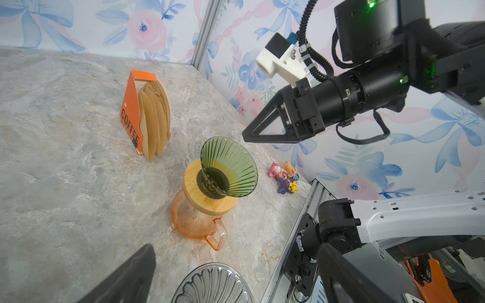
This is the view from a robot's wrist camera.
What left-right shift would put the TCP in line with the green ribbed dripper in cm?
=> left 1.2 cm
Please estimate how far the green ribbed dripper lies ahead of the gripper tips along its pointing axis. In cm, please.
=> 19.4 cm
